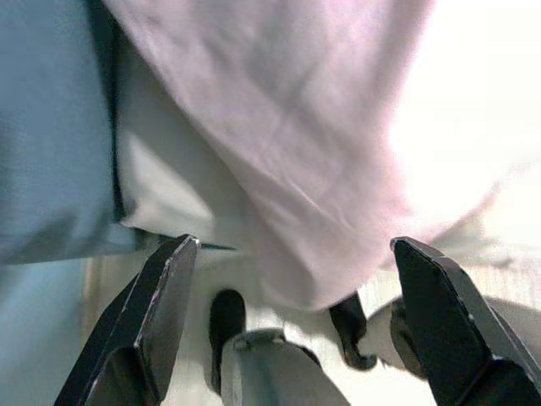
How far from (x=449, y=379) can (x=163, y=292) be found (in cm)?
6.9

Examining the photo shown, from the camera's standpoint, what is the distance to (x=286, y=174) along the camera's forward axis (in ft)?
0.55

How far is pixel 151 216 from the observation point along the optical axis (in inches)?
10.58

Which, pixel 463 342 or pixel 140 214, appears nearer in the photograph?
pixel 463 342

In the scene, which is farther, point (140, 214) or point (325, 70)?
point (140, 214)

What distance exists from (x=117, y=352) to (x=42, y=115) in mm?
136

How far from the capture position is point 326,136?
14.7 cm

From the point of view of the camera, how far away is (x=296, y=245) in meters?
0.20

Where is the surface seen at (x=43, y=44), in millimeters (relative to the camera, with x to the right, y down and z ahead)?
(-99, -68, 149)

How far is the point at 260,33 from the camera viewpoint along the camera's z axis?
0.452ft

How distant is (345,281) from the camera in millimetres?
203

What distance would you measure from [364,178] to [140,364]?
4.43 inches

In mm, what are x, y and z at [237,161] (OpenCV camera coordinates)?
(-18, -21, 178)

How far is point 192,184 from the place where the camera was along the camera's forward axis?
9.82 inches

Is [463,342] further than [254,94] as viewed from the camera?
No

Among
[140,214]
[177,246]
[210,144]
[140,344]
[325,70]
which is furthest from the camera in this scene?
[140,214]

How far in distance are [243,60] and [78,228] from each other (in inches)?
5.99

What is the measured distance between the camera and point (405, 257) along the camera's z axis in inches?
4.19

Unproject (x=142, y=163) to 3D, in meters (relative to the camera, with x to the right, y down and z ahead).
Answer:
(-0.091, -0.027, 0.242)

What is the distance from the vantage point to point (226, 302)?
61.7 cm

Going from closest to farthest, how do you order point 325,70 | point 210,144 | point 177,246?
point 177,246 → point 325,70 → point 210,144
